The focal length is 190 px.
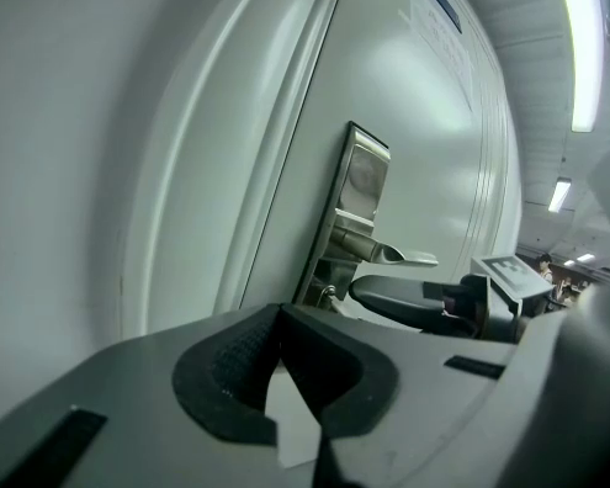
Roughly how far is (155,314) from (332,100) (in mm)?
273

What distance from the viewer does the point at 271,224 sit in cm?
17.5

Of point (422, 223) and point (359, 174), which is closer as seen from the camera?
point (359, 174)

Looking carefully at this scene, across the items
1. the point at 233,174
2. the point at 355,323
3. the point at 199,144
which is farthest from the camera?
the point at 233,174

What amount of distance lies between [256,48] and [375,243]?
206 mm

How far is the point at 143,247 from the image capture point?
0.349 feet

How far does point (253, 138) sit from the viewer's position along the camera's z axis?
0.438 ft

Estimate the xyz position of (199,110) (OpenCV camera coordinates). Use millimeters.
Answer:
(-73, -94, 97)

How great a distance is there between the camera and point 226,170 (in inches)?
5.06

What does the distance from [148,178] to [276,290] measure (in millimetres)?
161

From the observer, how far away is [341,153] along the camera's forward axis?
18.6 centimetres

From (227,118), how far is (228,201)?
2.62 inches

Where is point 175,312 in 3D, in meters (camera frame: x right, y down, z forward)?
(-0.112, 0.065, 0.140)

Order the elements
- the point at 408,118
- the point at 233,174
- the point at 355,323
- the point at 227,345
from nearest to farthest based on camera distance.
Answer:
the point at 227,345 → the point at 355,323 → the point at 233,174 → the point at 408,118

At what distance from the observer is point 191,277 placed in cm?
14.0

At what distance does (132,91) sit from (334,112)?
19.3cm

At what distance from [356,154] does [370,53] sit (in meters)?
0.155

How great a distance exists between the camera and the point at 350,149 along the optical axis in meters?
0.183

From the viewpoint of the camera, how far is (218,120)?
0.109 m

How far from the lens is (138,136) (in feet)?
0.281

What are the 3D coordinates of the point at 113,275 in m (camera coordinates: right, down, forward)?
(-0.150, 0.032, 0.104)

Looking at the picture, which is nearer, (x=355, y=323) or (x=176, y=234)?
(x=355, y=323)

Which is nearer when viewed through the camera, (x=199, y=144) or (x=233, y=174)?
(x=199, y=144)
